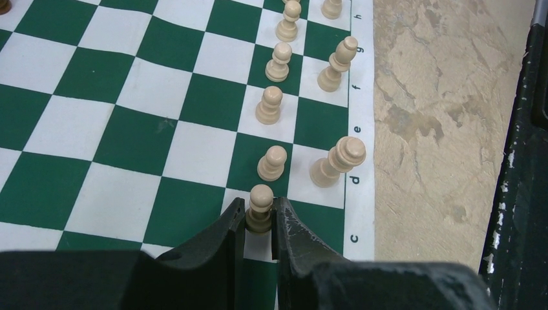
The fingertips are 1.7 centimetres off the table.
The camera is 16.3 centimetres above the table.
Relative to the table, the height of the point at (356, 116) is 0.0 centimetres.
